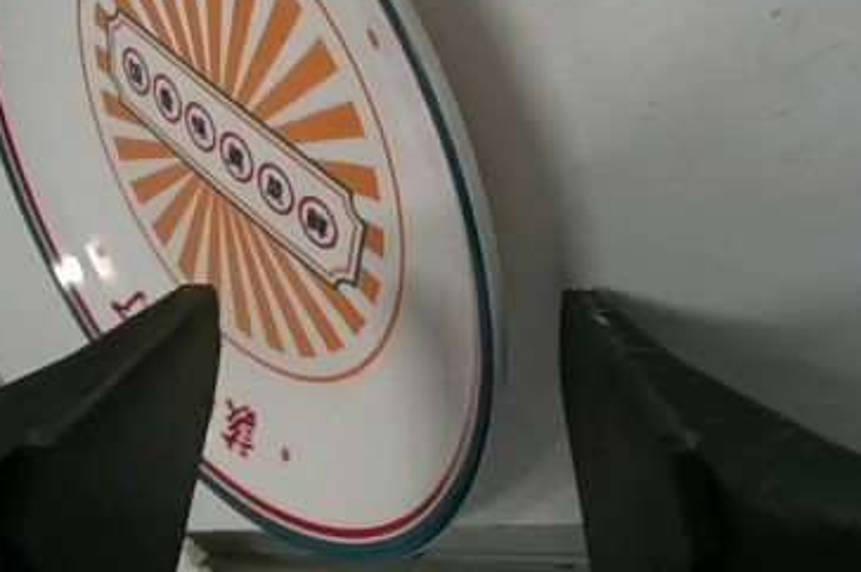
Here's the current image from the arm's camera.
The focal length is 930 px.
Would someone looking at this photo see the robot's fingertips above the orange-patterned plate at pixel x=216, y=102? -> no
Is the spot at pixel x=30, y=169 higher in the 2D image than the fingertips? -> yes
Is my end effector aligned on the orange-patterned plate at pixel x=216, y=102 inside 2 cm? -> no
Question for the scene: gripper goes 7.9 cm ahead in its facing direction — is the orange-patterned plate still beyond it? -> no
